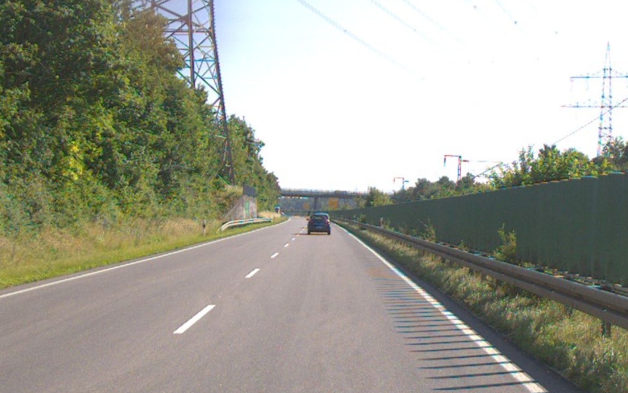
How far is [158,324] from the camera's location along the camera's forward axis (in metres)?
15.1

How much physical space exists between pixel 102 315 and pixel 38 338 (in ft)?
9.55

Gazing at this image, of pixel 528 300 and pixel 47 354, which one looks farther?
pixel 528 300

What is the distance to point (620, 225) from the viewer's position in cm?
1218

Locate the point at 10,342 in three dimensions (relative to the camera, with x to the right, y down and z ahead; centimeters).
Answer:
(-352, 162, 1282)

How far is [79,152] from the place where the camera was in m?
43.4

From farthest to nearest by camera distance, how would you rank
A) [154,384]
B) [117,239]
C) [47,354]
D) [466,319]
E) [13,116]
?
[117,239] > [13,116] > [466,319] > [47,354] > [154,384]

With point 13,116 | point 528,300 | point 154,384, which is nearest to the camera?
point 154,384

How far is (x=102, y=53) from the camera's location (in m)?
38.2

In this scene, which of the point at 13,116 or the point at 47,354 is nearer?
the point at 47,354

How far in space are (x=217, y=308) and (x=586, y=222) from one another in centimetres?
656

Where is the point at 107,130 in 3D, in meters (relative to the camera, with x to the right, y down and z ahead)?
(-8.06, -2.46, 43.03)

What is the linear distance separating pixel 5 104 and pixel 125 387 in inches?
965

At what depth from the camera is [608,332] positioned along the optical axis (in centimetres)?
1249

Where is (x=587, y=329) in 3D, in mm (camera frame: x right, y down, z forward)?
(3278, 1512, 12905)

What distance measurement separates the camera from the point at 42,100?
39.0 metres

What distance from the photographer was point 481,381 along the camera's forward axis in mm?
10024

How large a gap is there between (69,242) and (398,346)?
90.1 feet

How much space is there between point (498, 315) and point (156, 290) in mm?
8074

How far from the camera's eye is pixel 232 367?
11.0 meters

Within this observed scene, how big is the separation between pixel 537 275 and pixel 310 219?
61.5 meters

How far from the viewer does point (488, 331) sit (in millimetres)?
14464

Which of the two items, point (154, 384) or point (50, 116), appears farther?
point (50, 116)
